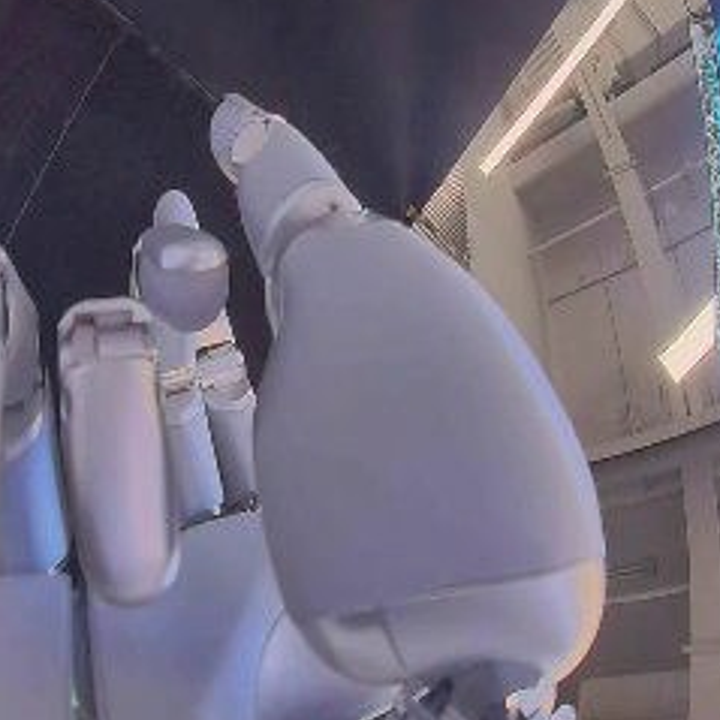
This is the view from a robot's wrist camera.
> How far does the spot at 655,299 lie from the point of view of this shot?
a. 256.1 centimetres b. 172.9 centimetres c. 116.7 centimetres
b
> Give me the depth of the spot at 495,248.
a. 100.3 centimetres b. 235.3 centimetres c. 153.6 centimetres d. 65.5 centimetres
b
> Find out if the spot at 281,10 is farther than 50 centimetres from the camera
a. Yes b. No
a
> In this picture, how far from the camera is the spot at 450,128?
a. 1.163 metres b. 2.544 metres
a
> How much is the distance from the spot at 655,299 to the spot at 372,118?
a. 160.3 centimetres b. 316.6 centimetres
a
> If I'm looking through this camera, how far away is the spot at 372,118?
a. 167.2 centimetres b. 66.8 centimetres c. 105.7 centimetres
c
